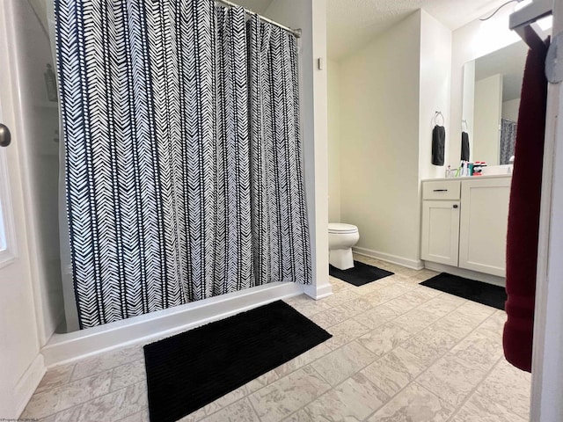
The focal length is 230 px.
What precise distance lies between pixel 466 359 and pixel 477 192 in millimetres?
1302

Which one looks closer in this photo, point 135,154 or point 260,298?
point 135,154

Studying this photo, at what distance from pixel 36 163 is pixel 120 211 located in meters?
0.41

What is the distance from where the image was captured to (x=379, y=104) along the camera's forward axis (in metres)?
2.37

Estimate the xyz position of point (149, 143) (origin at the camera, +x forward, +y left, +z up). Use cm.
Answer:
(117, 67, 34)

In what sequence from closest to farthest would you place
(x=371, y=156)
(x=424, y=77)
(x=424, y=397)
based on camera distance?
(x=424, y=397)
(x=424, y=77)
(x=371, y=156)

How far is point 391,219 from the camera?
7.77 ft

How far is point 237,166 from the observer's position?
57.2 inches

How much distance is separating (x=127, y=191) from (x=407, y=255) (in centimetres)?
234

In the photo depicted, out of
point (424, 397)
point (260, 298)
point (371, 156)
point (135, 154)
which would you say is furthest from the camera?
point (371, 156)

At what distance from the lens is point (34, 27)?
1.11 meters

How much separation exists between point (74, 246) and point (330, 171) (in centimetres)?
247

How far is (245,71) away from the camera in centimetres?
145

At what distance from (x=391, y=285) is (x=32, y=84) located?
2448mm

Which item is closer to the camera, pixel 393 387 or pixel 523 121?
pixel 523 121

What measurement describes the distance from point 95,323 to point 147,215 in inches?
22.2

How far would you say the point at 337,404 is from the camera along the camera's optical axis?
0.82 meters

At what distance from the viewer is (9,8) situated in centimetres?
90

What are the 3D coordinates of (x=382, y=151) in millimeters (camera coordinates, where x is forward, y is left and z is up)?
(2379, -1039, 613)

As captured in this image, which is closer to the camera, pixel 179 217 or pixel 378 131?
pixel 179 217

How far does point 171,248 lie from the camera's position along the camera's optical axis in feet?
4.10

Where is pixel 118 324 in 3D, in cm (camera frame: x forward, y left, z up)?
(116, 82, -58)

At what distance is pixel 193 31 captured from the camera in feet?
4.16
